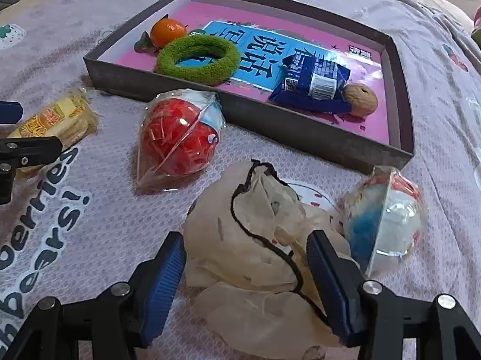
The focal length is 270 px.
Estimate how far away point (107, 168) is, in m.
0.169
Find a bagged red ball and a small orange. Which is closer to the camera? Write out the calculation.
Bagged red ball: pixel (182, 124), depth ≈ 13.8 cm
Small orange: pixel (165, 31), depth ≈ 23.5 cm
Depths: 13.8 < 23.5
Closer to the camera: bagged red ball
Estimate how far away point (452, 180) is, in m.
0.202
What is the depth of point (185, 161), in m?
0.145
